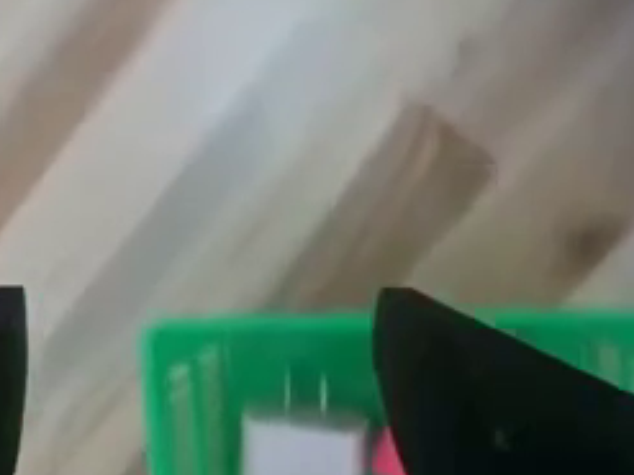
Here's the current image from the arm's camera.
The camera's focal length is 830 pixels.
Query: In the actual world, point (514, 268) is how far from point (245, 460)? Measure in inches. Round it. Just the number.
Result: 5
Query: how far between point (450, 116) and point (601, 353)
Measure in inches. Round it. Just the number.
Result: 4
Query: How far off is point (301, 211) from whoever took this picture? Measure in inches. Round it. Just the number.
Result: 12
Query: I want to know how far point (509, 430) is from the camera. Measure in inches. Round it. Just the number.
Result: 3
